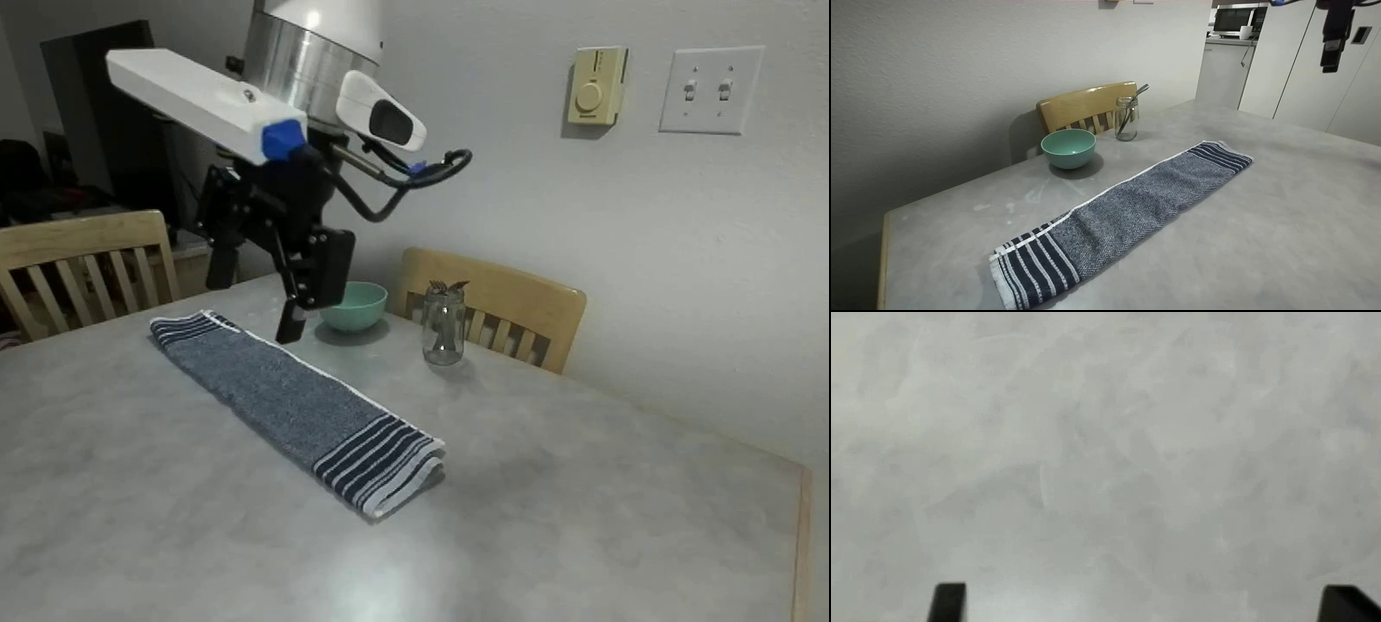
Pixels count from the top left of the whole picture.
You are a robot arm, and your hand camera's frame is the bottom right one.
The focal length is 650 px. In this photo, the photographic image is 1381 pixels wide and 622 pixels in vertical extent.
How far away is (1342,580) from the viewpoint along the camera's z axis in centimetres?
53.5

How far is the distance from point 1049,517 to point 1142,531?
72mm

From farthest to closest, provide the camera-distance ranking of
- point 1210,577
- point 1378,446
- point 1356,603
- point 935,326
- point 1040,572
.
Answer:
point 1378,446
point 1210,577
point 1040,572
point 935,326
point 1356,603

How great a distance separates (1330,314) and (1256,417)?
97 millimetres

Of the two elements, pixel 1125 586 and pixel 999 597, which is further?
pixel 1125 586

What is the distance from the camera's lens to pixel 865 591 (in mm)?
387

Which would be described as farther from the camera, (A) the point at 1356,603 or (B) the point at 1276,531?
(B) the point at 1276,531

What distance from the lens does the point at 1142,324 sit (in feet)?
1.491

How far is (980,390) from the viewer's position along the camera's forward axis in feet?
1.349

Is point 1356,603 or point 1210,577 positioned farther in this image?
point 1210,577

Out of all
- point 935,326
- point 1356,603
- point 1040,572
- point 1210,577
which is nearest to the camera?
point 1356,603

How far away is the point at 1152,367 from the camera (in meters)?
0.459

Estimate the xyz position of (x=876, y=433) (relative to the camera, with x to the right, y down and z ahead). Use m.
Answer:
(-0.141, -0.021, 0.386)

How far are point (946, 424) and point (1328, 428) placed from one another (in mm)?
293

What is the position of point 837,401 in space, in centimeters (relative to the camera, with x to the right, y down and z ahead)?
(-16.1, -4.0, 37.7)

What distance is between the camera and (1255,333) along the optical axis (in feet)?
1.609

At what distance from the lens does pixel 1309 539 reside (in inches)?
20.49

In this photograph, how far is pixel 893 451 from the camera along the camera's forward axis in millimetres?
391

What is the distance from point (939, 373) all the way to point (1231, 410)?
21.2 centimetres

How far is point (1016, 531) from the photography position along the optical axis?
42.4 centimetres

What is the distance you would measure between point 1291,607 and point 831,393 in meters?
0.372

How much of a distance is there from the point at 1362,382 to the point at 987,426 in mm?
297

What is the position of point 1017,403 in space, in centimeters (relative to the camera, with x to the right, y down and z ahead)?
(-5.8, -4.1, 42.2)
